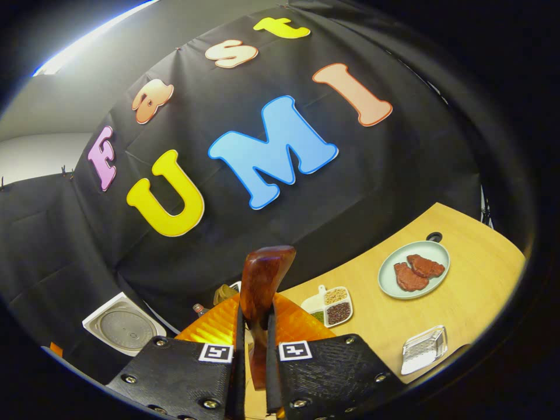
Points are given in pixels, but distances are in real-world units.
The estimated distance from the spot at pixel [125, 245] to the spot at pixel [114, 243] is 10.8 cm.
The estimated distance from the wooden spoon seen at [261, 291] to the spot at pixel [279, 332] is 3.0 cm.
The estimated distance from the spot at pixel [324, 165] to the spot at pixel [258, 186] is 23.9 cm.
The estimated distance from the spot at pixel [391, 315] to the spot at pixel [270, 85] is 88.0 cm.
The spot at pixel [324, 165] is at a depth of 60.7 cm.
